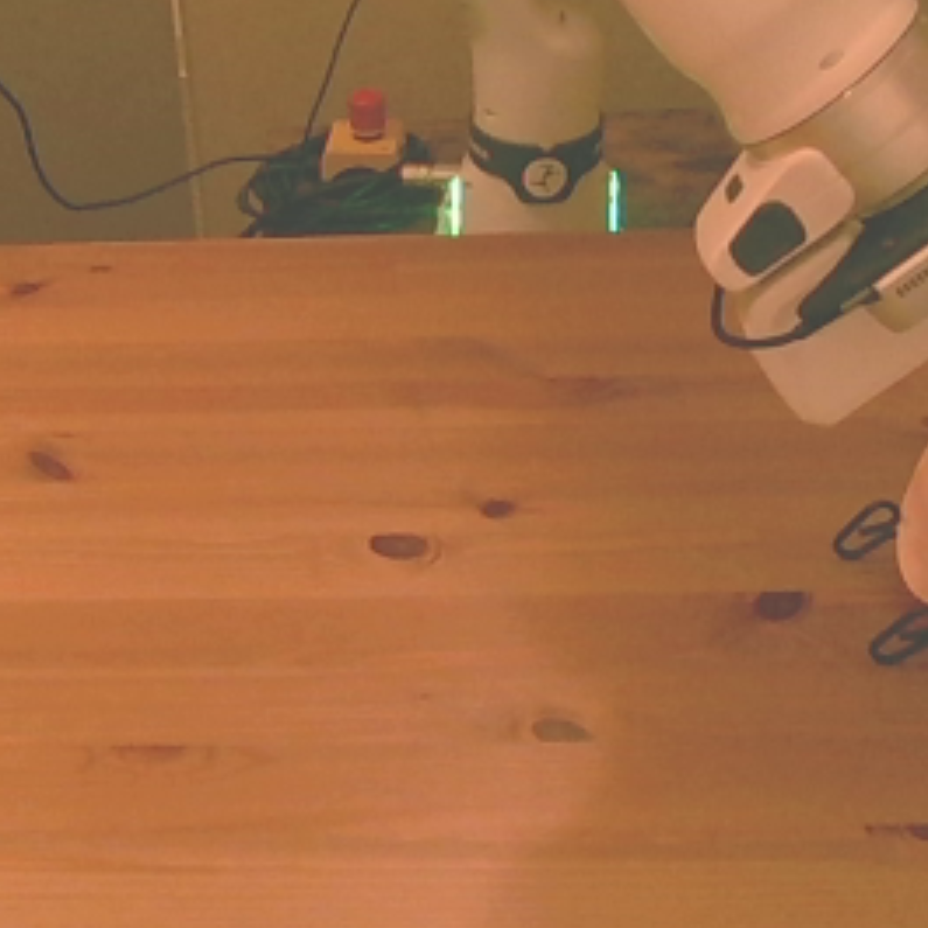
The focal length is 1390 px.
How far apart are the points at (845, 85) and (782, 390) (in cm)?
13.7
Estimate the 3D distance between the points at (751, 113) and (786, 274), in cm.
7.0
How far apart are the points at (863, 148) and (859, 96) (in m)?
0.021
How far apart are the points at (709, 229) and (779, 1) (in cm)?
11.0
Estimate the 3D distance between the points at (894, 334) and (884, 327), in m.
0.005
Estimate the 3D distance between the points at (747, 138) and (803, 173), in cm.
2.8
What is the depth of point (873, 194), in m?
0.544
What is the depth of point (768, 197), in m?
0.558
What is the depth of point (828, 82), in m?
0.529
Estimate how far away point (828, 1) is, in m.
0.524
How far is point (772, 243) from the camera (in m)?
0.566
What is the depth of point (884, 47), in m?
0.535
